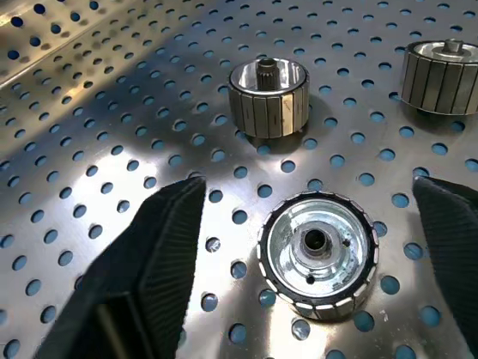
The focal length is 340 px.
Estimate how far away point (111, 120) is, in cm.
18.4
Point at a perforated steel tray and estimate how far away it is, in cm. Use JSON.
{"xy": [124, 45], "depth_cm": 22.4}
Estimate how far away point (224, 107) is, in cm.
17.6
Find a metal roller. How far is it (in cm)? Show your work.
Location: (449, 75)
Endpoints: (441, 113), (456, 40)
Size in the image = sqrt((456 - 441)**2 + (113 - 40)**2) = 75 px
Real size ~ 3.0 cm
Distance from the camera = focal length * real size / size in the image = 340 * 3.0 / 75 = 13.6 cm
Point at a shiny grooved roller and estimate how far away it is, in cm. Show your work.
Location: (269, 88)
Endpoints: (229, 97), (308, 97)
Size in the image = 308 - 229 = 79 px
Real size ~ 3.4 cm
Distance from the camera = focal length * real size / size in the image = 340 * 3.4 / 79 = 14.6 cm
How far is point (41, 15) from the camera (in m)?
0.219
